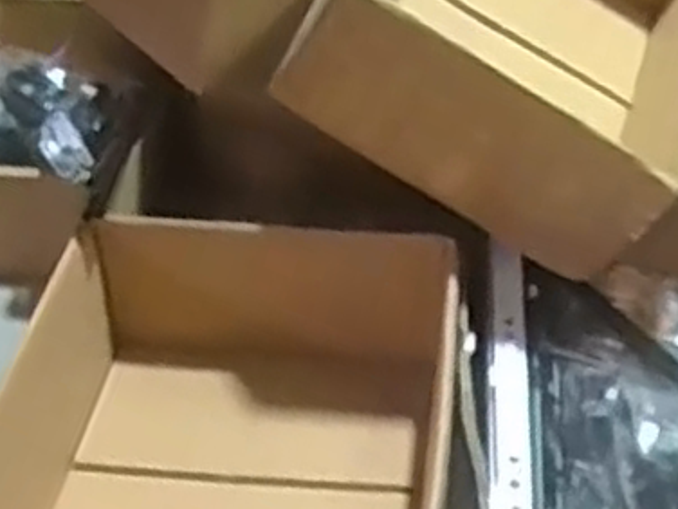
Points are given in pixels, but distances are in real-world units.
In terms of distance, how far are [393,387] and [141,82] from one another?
1.297 ft

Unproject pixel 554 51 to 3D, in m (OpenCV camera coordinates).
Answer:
(0.167, -0.157, 0.907)

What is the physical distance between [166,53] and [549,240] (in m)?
0.313

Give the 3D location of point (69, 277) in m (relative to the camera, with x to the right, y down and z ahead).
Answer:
(-0.173, 0.015, 0.767)

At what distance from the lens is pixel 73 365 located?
0.783m

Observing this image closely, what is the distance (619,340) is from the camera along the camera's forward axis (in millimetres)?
792

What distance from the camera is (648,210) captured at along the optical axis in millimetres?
725

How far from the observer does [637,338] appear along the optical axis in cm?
80.0

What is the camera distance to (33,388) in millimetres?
710

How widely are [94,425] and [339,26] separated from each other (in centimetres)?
31.9

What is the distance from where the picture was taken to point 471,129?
2.395 ft

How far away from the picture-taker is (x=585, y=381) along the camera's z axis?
721mm

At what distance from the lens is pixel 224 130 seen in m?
0.967

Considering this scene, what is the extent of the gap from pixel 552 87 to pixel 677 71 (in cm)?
9.5

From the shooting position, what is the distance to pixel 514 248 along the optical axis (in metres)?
0.786

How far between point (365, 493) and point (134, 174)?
1.059ft

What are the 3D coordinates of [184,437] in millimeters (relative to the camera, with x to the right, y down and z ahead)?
(-102, 122, 785)

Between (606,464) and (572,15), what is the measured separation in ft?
1.268
